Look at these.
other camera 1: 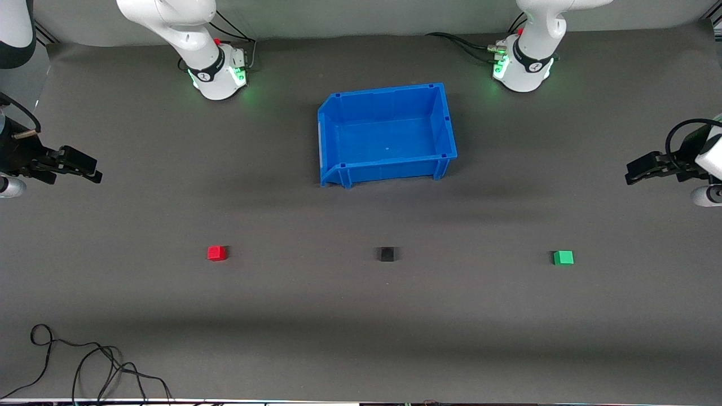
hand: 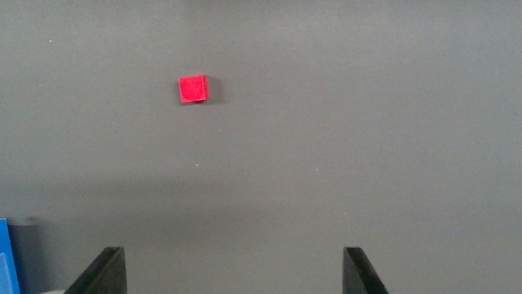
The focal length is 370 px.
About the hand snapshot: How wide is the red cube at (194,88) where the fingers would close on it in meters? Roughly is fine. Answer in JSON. {"answer_m": 0.04}
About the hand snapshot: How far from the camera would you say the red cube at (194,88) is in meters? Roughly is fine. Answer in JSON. {"answer_m": 0.56}
